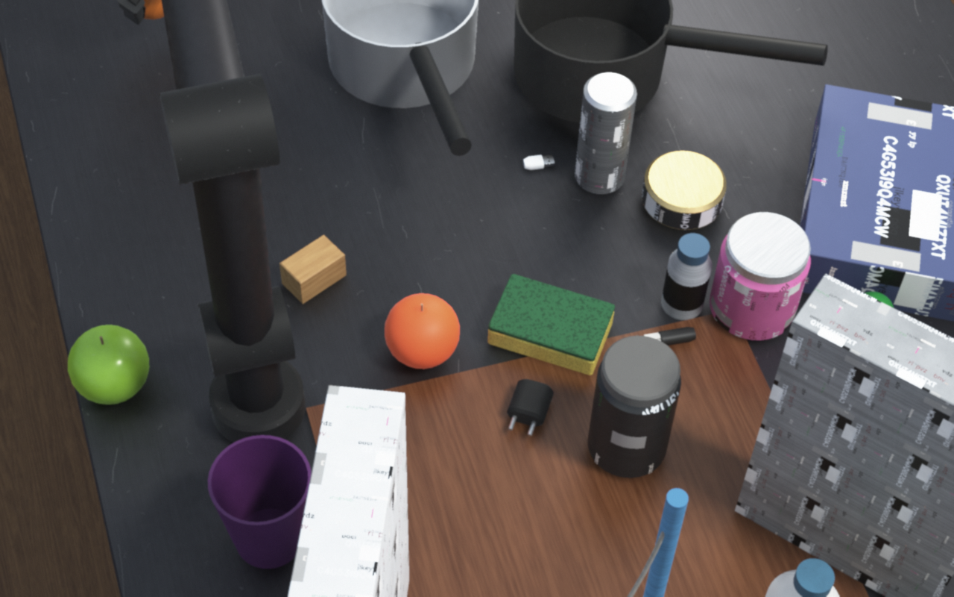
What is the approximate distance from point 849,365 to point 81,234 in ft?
2.68

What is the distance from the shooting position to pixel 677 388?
1427 mm

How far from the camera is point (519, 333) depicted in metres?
1.56

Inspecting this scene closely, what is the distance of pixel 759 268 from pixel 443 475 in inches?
13.88

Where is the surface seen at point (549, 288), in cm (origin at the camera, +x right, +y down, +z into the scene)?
(7.1, -1.0, 159.7)

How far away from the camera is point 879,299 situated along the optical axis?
5.200 feet

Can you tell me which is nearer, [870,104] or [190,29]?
[190,29]

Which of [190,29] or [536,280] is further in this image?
[536,280]

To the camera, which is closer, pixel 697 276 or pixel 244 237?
pixel 244 237

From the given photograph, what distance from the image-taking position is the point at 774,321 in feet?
5.16

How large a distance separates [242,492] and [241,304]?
19.5 cm

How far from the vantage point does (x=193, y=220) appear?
5.510 ft

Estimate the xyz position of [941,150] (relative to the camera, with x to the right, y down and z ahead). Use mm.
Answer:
(480, -153, 1678)

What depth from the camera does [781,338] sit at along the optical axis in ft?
5.27

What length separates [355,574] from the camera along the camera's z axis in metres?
1.11

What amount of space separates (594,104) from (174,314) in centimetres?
46.4

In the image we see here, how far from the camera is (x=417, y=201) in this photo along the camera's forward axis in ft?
5.58

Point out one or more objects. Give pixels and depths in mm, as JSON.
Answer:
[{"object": "plug", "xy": [530, 404], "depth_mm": 1525}, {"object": "block", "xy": [313, 269], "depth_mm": 1601}]
